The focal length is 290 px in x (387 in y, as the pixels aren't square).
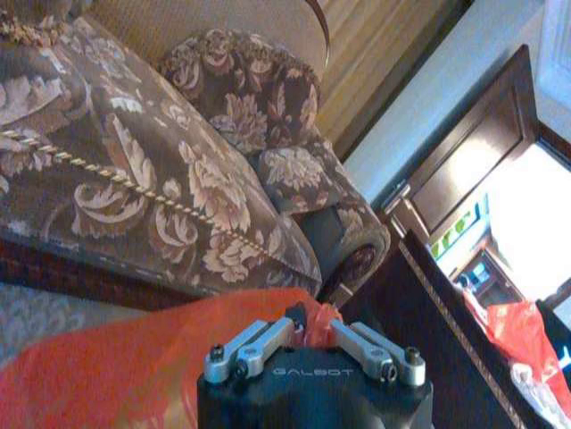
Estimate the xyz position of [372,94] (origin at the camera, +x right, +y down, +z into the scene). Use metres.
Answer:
(0.914, -1.001, 3.164)

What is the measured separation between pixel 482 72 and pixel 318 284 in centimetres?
199.9

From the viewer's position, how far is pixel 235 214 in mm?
890

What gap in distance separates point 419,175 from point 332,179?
3.855 ft

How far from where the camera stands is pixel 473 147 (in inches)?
96.11

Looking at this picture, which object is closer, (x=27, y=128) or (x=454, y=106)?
(x=27, y=128)

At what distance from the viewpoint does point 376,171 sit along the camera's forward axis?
2657mm

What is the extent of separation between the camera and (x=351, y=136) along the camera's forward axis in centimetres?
333.5

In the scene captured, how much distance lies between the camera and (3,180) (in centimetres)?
50.3

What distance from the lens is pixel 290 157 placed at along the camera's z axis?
147.6 cm

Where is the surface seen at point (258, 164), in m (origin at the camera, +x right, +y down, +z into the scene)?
(-0.156, -0.199, 1.469)

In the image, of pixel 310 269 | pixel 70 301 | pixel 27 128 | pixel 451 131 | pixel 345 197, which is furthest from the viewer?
pixel 451 131

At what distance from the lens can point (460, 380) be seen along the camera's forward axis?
572 millimetres

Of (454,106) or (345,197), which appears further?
(454,106)

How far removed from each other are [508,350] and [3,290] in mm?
1172

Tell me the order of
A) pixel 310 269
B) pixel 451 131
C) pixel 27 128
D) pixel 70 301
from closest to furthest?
pixel 27 128 < pixel 70 301 < pixel 310 269 < pixel 451 131

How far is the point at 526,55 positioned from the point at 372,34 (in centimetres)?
121.3

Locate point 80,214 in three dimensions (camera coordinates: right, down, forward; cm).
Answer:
(-43.5, -0.2, 60.0)

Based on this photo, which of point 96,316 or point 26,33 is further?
point 96,316

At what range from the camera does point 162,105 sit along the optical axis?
941 millimetres

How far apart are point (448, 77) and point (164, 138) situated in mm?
2447

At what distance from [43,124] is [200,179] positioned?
0.353 metres

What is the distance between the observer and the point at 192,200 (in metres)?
0.754
